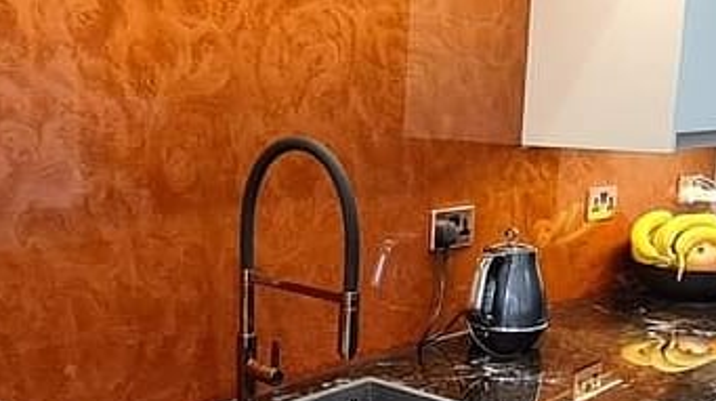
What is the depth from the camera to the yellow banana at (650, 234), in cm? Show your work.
Opposite edges: (653, 209), (653, 265)
Real size across the view ≈ 15.0 cm
Size in pixels = 265 − 209 = 56 px
Focal length ≈ 960 px
Distance from the camera = focal length × real size / size in pixels = 960 × 15.0 / 56 = 257.1 cm
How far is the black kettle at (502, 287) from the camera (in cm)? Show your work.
Opposite edges: (511, 230), (510, 358)
Real size across the view ≈ 25.6 cm
Size in pixels = √((511 − 510)² + (358 − 230)²) = 128 px
Distance from the camera = focal length × real size / size in pixels = 960 × 25.6 / 128 = 192.0 cm
